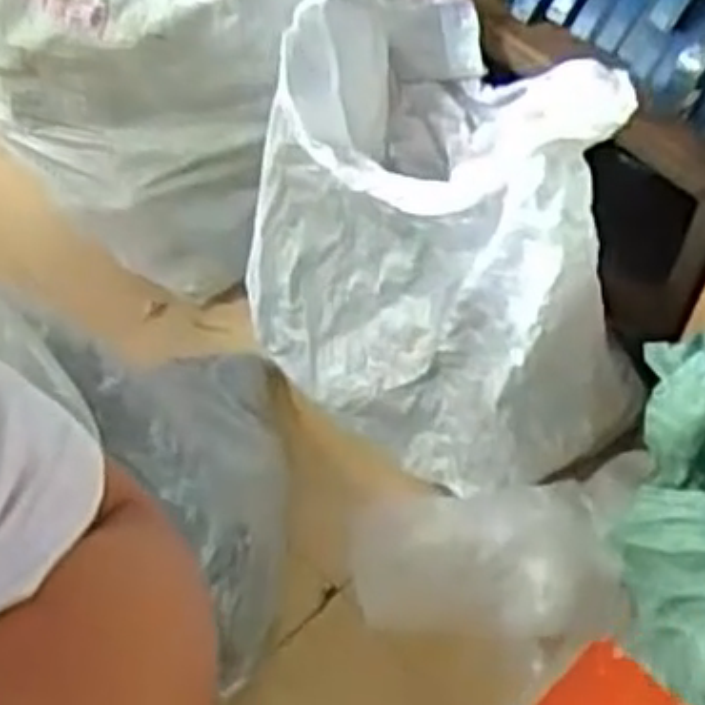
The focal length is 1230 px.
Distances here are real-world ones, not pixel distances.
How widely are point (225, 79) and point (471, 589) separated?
0.675 metres

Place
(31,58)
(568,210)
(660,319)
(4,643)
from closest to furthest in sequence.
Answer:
(4,643) → (568,210) → (31,58) → (660,319)

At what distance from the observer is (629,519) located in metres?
1.310

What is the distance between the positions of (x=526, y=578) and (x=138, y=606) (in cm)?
120.1

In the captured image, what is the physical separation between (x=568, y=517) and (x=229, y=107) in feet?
2.106

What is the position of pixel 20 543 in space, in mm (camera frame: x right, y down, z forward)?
(-73, 42, 270)

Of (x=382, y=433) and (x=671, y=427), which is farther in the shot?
(x=382, y=433)

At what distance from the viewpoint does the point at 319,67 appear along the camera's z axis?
4.450 feet

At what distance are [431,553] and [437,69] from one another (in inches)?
23.08

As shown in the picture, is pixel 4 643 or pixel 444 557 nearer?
pixel 4 643

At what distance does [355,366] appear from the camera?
1.577 meters

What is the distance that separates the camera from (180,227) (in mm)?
1707

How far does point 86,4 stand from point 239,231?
0.407 m

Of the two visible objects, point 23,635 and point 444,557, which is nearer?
point 23,635

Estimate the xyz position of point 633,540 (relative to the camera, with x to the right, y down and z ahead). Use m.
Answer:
(0.295, 0.197, 1.306)

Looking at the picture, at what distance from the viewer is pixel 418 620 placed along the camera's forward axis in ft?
4.874

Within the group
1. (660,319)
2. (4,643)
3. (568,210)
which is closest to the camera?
(4,643)

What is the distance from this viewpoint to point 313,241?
5.090 feet

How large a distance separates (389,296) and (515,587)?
0.386m

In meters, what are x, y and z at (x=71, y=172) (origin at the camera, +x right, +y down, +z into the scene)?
(-0.370, -0.237, 1.601)

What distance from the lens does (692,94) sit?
1.398 m

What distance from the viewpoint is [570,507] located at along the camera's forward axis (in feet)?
4.814

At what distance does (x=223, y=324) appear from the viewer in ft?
5.508
